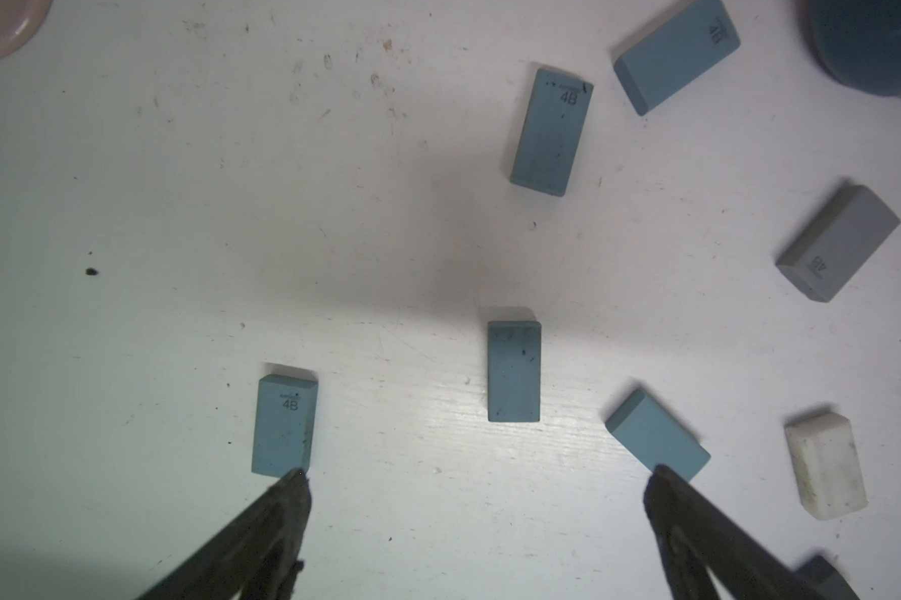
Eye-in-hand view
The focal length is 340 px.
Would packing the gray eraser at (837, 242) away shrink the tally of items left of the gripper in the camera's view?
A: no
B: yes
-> A
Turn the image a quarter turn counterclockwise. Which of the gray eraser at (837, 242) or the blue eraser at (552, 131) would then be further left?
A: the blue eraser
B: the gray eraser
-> A
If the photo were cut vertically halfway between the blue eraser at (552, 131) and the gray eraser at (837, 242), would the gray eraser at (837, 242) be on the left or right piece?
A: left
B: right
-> B
